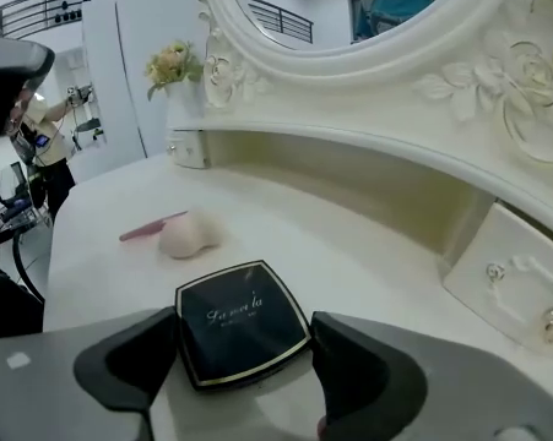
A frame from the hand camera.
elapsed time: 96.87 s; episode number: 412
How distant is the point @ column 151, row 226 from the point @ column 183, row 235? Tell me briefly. It comes to 7.2 centimeters.
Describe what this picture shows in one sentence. A gripper with black-tipped jaws is at a white dressing table with a carved mirror frame, a black square case, a pink-handled brush and a vase of flowers.
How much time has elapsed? The elapsed time is 96.87 s.
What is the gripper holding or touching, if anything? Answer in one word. Compact
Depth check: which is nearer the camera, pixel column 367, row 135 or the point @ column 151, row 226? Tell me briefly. Pixel column 367, row 135 is closer.
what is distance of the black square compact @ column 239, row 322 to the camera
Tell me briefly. Maybe 9.4 centimeters.
